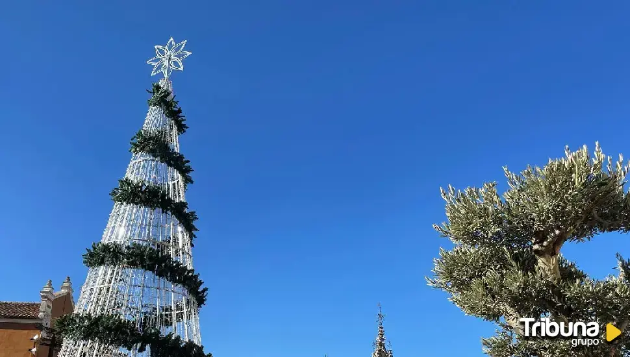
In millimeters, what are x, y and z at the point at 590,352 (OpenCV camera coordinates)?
(9311, 5867, 15109)

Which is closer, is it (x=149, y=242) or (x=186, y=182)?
(x=149, y=242)

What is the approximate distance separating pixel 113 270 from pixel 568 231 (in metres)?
17.2

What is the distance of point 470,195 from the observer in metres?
18.0

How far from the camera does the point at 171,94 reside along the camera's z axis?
23.5 metres

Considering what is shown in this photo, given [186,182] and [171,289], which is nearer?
[171,289]

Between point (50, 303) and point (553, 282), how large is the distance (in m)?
23.8

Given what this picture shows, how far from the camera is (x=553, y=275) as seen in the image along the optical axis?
16.1 meters

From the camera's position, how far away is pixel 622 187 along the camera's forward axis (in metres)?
16.3

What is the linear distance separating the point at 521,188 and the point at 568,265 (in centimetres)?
467

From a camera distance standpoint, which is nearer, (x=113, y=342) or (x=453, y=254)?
(x=113, y=342)

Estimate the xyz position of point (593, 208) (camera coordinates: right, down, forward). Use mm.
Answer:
(10073, 1067, 16156)

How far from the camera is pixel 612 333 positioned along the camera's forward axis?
15.2 meters

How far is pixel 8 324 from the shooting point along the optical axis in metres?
22.6

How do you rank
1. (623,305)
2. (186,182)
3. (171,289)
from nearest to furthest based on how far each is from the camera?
1. (623,305)
2. (171,289)
3. (186,182)

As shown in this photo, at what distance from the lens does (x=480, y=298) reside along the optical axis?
16.5 m

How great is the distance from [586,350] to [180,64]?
22984mm

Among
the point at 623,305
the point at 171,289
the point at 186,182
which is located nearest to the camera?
the point at 623,305

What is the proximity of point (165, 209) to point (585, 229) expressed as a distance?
1706cm

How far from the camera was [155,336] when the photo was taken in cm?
1592

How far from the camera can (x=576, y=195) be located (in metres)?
15.2

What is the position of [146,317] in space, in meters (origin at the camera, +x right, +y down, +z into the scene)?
(-6.30, 5.18, 16.72)

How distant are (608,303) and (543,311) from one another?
2.08 metres
